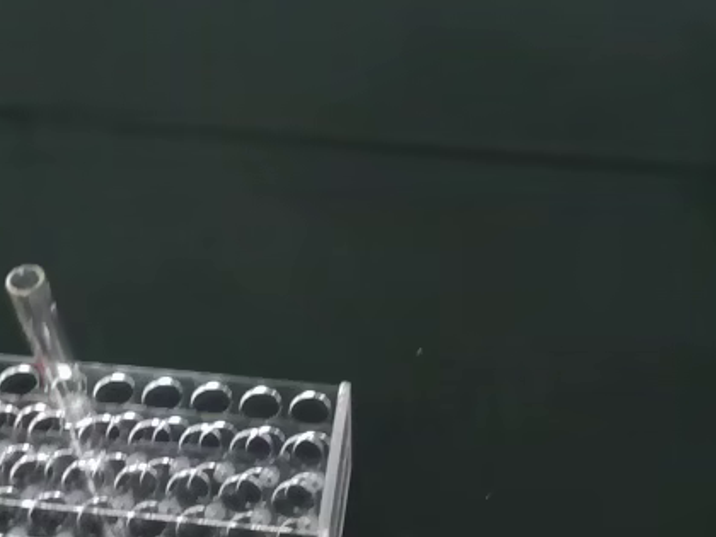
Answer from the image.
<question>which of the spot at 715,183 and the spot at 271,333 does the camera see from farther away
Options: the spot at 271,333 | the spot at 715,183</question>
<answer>the spot at 715,183</answer>
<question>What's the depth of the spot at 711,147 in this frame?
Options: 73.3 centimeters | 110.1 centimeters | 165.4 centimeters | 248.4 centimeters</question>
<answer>73.3 centimeters</answer>
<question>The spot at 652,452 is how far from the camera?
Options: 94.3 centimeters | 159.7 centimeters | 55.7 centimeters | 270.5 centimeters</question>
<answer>55.7 centimeters</answer>
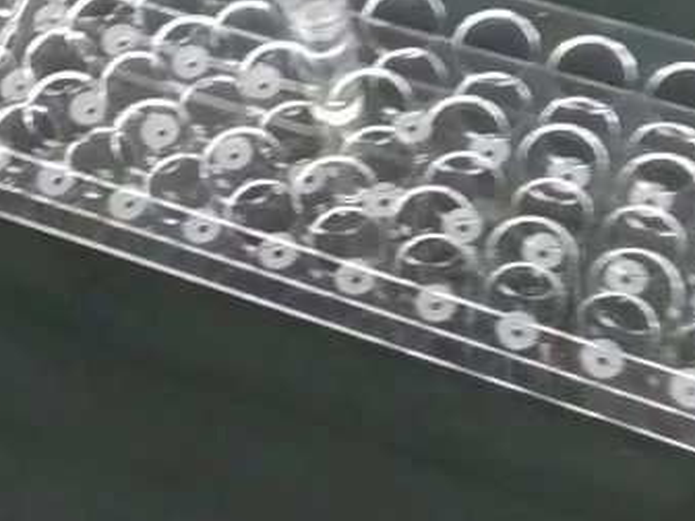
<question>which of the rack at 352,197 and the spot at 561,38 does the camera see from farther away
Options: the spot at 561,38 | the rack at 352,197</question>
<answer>the rack at 352,197</answer>
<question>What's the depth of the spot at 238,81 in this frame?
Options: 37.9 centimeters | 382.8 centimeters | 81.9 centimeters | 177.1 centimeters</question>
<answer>37.9 centimeters</answer>
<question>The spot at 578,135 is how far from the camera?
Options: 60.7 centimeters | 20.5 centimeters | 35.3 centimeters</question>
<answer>35.3 centimeters</answer>
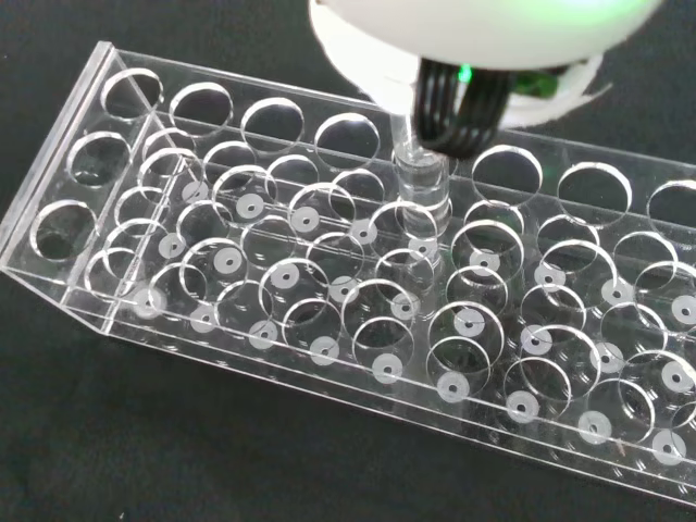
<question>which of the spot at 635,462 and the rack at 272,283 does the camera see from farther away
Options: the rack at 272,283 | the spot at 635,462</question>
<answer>the rack at 272,283</answer>
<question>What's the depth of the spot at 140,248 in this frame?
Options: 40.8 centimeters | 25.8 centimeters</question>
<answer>25.8 centimeters</answer>
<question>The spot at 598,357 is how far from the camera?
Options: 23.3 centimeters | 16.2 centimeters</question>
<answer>23.3 centimeters</answer>
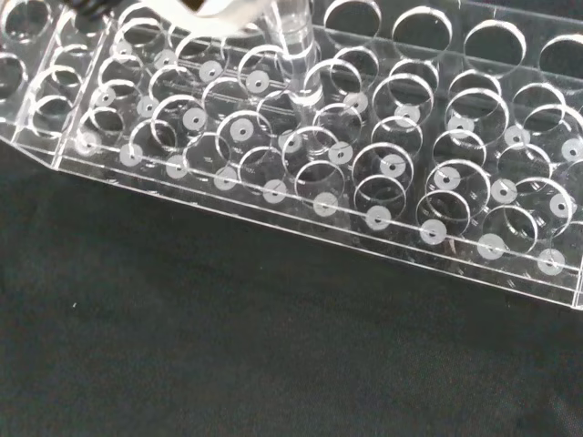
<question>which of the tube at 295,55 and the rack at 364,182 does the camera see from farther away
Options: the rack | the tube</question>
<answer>the rack</answer>
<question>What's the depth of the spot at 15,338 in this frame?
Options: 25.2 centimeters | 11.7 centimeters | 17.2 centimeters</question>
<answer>25.2 centimeters</answer>
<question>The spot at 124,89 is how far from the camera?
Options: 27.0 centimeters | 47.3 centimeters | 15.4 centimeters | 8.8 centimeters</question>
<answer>27.0 centimeters</answer>
